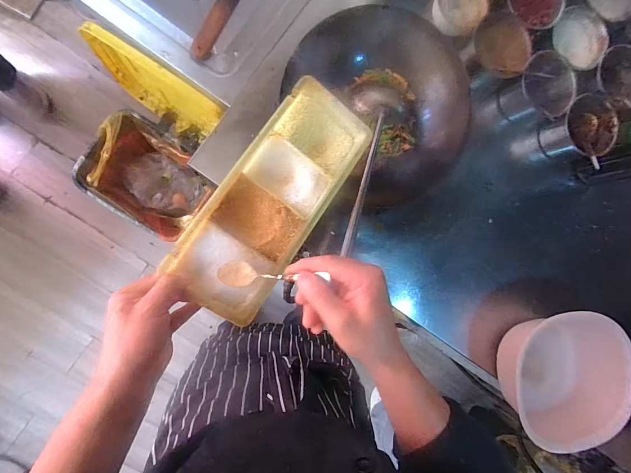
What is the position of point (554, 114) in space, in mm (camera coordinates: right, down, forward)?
(507, -261, 694)

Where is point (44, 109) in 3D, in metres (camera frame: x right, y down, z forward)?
(-1.089, -0.510, 1.250)

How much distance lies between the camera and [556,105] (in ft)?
2.263

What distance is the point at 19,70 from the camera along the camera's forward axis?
1.258 meters

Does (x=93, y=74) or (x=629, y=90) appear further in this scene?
(x=93, y=74)

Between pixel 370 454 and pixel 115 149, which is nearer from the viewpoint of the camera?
pixel 370 454

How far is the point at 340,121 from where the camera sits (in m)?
0.445

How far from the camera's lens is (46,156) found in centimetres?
128.0

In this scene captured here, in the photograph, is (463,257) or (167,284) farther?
(463,257)

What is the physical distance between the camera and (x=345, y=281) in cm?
31.8

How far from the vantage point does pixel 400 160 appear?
660 millimetres

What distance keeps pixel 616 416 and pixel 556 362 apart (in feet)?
0.432

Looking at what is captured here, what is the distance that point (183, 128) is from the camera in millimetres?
912

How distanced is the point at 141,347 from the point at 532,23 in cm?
92.8

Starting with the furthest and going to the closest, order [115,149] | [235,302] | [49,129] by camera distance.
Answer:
[49,129]
[115,149]
[235,302]

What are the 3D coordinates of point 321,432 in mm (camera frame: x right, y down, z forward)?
(6, 203, 328)

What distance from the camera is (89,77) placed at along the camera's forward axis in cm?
136.8

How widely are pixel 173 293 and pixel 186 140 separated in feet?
2.343

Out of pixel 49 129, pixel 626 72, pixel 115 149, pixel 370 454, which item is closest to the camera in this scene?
pixel 370 454

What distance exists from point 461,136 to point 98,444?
70.5cm

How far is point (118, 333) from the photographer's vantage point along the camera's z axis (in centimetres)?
29.9

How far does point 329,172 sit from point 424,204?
0.995ft

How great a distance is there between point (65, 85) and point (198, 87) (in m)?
1.047
